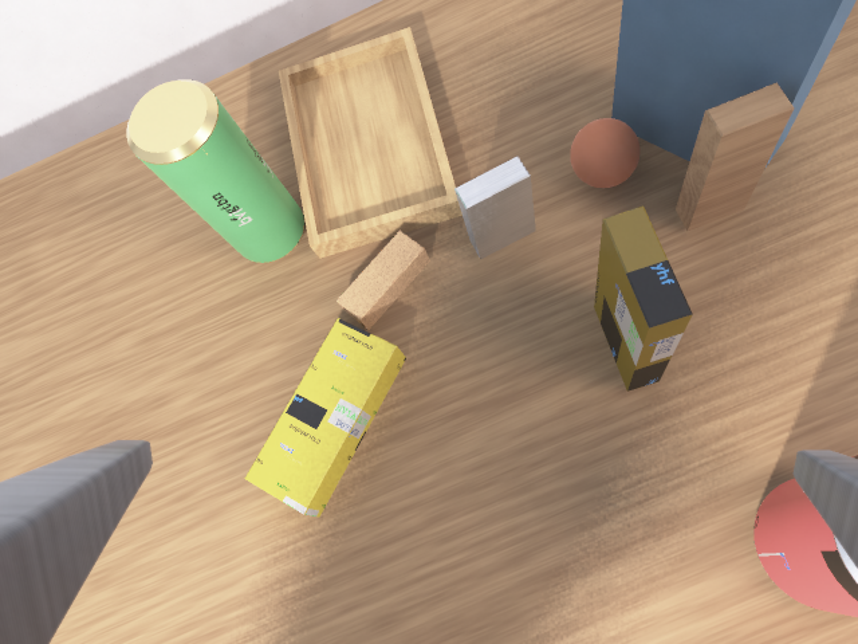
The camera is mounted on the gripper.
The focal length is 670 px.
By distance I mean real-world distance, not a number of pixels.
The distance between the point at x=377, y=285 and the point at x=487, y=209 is 8.7 centimeters.
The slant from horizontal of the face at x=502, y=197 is 89°.
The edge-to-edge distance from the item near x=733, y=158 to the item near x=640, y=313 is 5.9 centimeters.
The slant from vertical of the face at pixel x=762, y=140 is 0°.
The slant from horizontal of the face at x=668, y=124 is 90°.
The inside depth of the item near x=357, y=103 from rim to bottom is 1.3 centimeters.
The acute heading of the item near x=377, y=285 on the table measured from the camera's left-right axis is 48°.
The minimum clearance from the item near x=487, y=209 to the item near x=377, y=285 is 2.9 centimeters.
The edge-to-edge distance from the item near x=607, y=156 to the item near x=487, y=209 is 3.7 centimeters.
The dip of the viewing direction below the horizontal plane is 67°.
